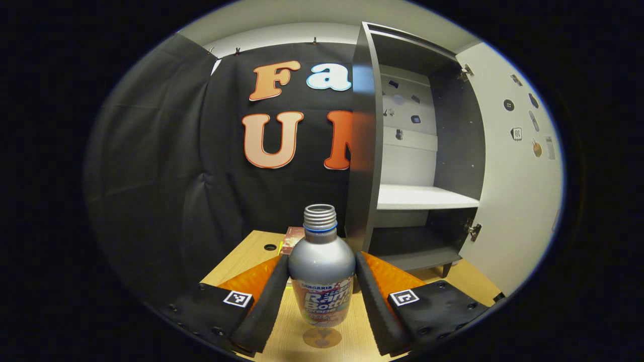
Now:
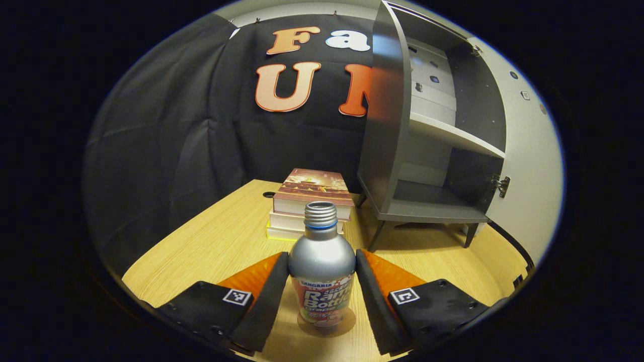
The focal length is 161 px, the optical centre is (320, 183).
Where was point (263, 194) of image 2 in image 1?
[265, 247]
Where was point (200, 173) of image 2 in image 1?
[203, 223]
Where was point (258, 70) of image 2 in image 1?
[244, 120]
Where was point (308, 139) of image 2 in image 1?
[299, 192]
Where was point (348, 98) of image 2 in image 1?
[332, 151]
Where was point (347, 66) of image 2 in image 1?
[329, 114]
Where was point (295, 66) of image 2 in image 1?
[278, 117]
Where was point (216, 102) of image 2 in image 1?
[208, 155]
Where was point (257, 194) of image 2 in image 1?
[259, 247]
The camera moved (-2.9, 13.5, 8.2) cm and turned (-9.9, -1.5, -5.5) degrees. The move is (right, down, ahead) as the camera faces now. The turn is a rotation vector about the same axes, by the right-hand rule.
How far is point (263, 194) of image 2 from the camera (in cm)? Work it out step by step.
Same point in image 1: (265, 247)
Lens distortion: too large to triangulate
Depth by eye ≈ 61.4 cm
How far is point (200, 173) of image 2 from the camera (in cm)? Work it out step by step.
Same point in image 1: (203, 223)
Lens distortion: too large to triangulate
Depth by eye ≈ 70.3 cm
